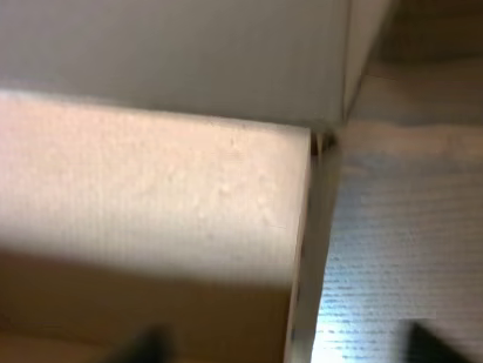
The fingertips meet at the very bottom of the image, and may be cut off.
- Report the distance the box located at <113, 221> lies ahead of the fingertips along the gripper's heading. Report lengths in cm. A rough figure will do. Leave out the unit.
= 10
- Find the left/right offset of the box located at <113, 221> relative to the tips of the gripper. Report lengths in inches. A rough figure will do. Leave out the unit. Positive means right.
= -3
